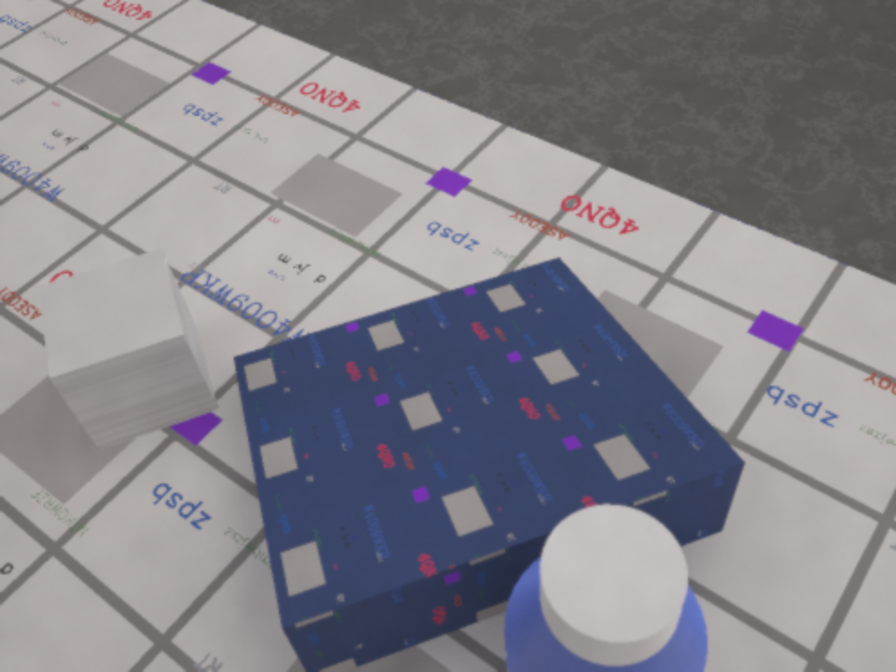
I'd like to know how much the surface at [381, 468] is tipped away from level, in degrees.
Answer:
approximately 18°
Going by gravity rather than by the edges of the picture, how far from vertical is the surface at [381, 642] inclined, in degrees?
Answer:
approximately 0°
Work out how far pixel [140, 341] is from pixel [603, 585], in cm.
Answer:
approximately 19.6 cm
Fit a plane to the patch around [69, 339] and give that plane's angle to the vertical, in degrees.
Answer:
approximately 90°
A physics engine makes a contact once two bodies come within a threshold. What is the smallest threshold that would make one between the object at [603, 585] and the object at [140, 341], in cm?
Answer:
approximately 15.3 cm
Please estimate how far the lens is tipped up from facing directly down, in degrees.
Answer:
approximately 39°
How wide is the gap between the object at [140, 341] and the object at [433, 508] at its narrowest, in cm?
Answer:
approximately 1.0 cm
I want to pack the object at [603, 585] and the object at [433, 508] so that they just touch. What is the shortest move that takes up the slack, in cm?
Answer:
approximately 1.8 cm
